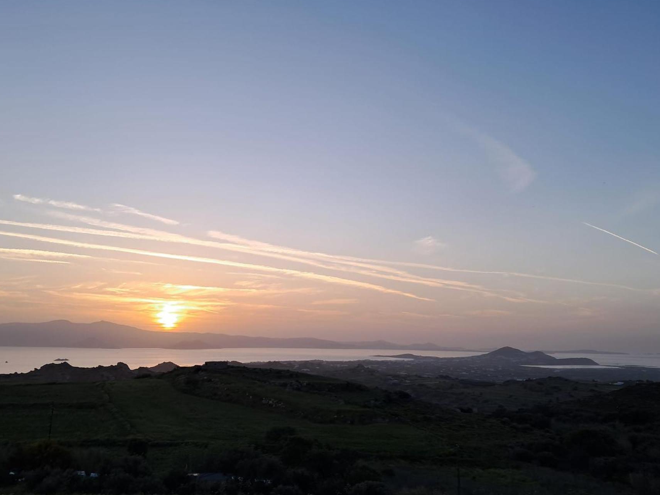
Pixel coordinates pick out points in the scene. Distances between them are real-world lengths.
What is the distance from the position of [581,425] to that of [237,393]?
95.4 ft

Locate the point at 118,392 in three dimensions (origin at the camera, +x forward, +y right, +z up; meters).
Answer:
(39.74, -17.26, -11.90)

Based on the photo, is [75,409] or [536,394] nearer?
[75,409]

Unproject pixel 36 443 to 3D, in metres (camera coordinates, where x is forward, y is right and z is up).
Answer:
(19.63, -11.83, -7.94)

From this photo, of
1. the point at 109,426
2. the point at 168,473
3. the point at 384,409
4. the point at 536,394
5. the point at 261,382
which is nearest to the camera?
the point at 168,473

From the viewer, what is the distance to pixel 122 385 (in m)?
44.1

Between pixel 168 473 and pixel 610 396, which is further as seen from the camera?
pixel 610 396

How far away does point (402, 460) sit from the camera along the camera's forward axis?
81.7ft

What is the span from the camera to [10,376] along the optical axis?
187ft

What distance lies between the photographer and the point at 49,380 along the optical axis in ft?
167

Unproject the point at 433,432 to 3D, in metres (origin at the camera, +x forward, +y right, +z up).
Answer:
(32.92, 6.95, -12.47)

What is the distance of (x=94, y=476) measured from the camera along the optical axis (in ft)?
56.6

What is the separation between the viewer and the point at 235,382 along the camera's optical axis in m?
46.3

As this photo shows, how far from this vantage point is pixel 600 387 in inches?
3086

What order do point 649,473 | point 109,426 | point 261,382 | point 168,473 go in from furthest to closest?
point 261,382 > point 109,426 > point 649,473 > point 168,473

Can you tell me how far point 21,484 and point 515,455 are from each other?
24055mm

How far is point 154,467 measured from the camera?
20783 millimetres

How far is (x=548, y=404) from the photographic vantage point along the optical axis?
187 feet

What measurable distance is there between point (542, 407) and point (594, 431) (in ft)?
74.6

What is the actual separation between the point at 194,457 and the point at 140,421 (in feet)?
32.4

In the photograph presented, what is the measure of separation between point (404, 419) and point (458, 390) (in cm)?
4021

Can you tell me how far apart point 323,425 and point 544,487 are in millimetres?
15851

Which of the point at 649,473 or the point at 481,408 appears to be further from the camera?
the point at 481,408
